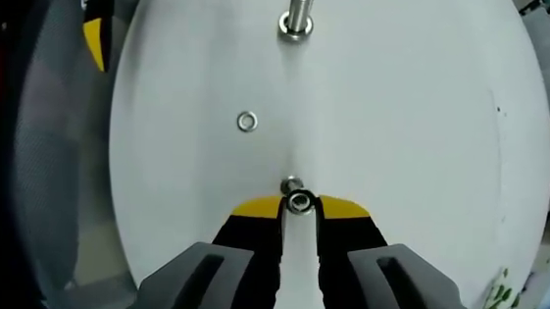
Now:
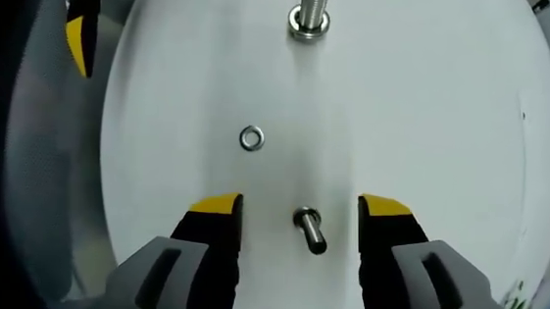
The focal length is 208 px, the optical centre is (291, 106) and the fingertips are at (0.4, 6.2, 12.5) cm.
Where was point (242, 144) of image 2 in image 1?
[239, 126]
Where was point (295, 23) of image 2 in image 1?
[284, 26]
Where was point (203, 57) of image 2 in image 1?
[205, 54]
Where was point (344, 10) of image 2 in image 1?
[328, 11]
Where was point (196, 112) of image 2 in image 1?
[199, 100]
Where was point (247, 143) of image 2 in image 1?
[243, 125]
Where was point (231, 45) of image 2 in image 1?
[229, 44]
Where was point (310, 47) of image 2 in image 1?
[296, 47]
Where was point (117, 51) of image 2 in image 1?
[124, 47]
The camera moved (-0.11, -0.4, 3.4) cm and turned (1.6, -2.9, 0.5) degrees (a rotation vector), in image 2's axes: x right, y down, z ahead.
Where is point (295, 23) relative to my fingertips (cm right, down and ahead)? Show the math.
In image 1: (284, 26)
Lens distortion: small
Without the rotation = (284, 26) rotated by (-1.6, 2.9, -0.5) degrees = (294, 33)
Disparity in y = 33 - 23 = 10 px
Pixels from centre = 33 - 106 = -73 px
Depth = (focal length * move down - pixels from centre * move ahead) / disparity = (208 * (-0.4) - (-73) * 3.4) / 10 = (-83.2 - (-248.2)) / 10 = 165 / 10 = 16.5 cm
Right of the camera: about 0.4 cm
Down from the camera: about -7.0 cm
From the fingertips = (right, down, depth) - fingertips = (0.4, -7.0, 16.5) - (0.4, 6.2, 12.5) = (0.0, -13.2, 4.0) cm
Between the fingers? no
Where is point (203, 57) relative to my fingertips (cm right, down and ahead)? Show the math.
In image 1: (205, 54)
Lens distortion: small
Without the rotation = (205, 54) rotated by (-1.6, 2.9, -0.5) degrees = (217, 62)
Disparity in x = 217 - 203 = 14 px
Pixels from centre = 217 - 291 = -74 px
Depth = (focal length * move right - pixels from centre * move ahead) / disparity = (208 * (-0.11) - (-74) * 3.4) / 14 = (-22.88 - (-251.6)) / 14 = 228.72 / 14 = 16.3 cm
Right of the camera: about -7.5 cm
Down from the camera: about -4.2 cm
From the fingertips = (right, down, depth) - fingertips = (-7.5, -4.2, 16.3) - (0.4, 6.2, 12.5) = (-7.9, -10.4, 3.8) cm
Between the fingers? no
